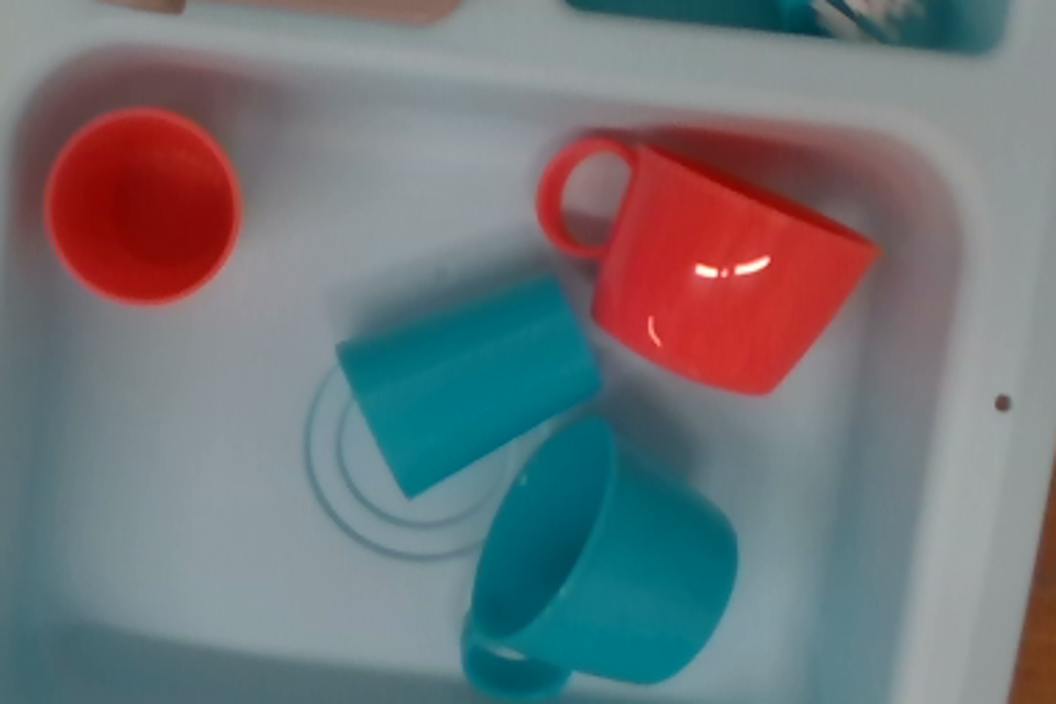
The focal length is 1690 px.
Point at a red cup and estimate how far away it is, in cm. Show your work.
Position in the image: (724, 275)
Opposite edges: (539, 201), (825, 328)
Span in pixels = √((825 - 539)² + (328 - 201)²) = 313 px
Actual span ≈ 7.3 cm
Depth = focal length × actual span / span in pixels = 1690 × 7.3 / 313 = 39.4 cm
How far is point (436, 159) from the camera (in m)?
0.40
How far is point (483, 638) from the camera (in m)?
0.39
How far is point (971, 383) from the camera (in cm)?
35.4
